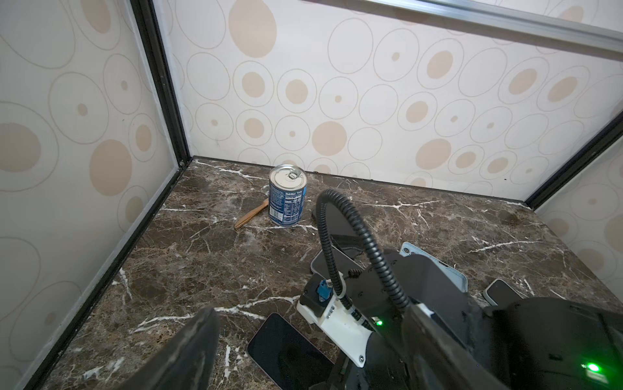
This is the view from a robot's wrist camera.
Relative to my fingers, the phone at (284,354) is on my left.
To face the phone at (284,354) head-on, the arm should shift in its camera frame down.
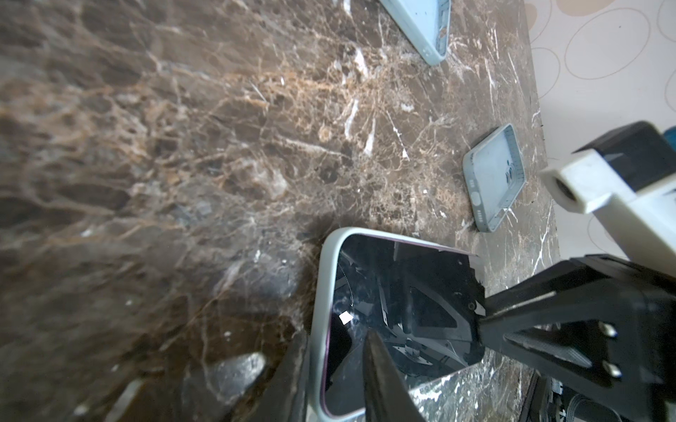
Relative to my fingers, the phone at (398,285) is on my right.
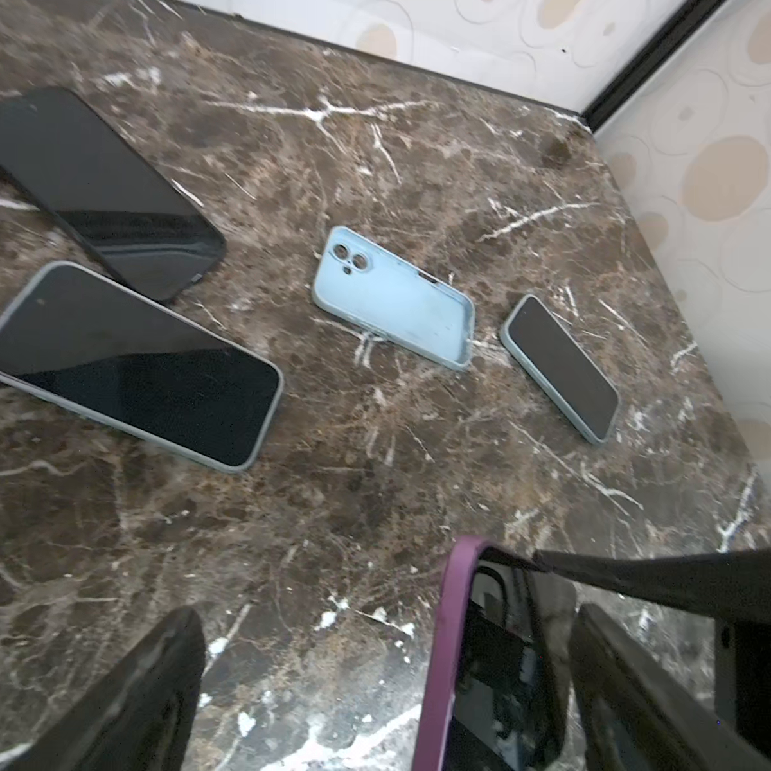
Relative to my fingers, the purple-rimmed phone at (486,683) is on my right.
